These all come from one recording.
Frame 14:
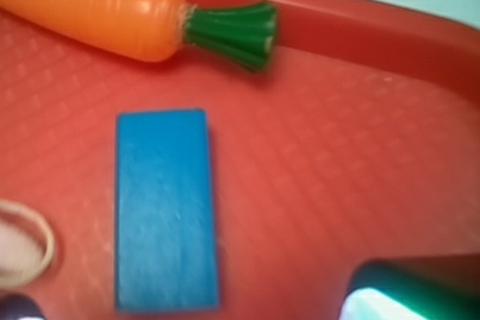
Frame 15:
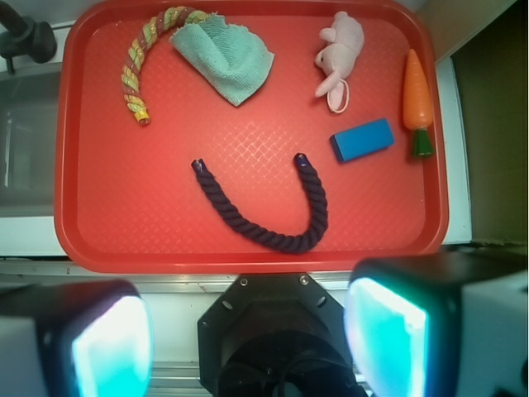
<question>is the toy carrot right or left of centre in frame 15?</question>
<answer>right</answer>
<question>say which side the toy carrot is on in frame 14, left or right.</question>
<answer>left</answer>
